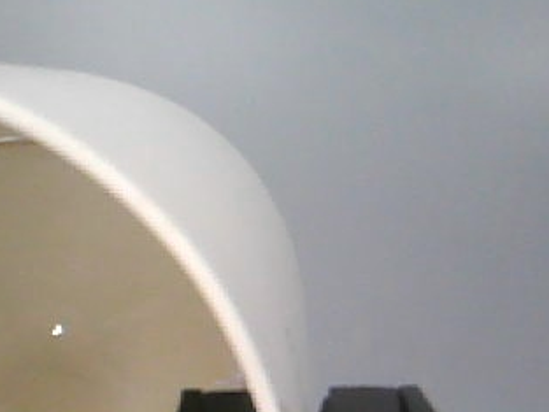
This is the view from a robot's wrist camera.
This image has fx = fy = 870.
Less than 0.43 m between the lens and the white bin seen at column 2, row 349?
yes
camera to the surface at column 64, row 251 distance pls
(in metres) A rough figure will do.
Depth: 0.18 m.
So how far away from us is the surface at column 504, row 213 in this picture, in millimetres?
That's 1263 mm.
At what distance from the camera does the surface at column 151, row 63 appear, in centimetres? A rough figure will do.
Estimated at 125 cm.
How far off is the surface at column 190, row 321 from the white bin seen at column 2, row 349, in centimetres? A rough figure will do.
~4 cm
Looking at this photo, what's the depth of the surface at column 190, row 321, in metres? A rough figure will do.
Somewhere near 0.18 m.
